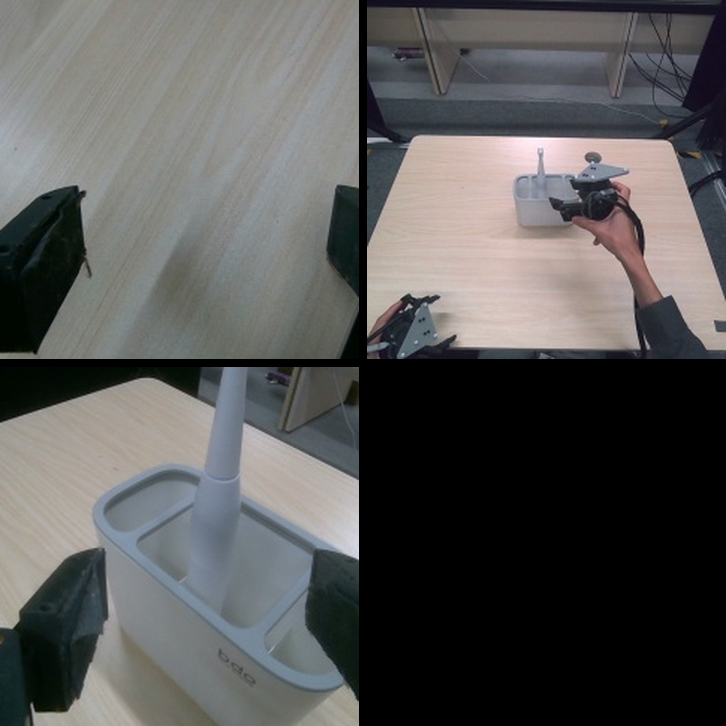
- Estimate the distance between the camera and the white upright handle at (219, 507). (in cm) Leave out the unit.
= 15.4
- Which lies at the greater depth: pixel (213, 650) or pixel (116, 634)?
= pixel (116, 634)
- For this image, determine the depth of pixel (277, 526). (in cm) Leave out the unit.
= 19.0
- Can you tell me which is farther away, pixel (201, 485) or pixel (350, 374)?
= pixel (350, 374)
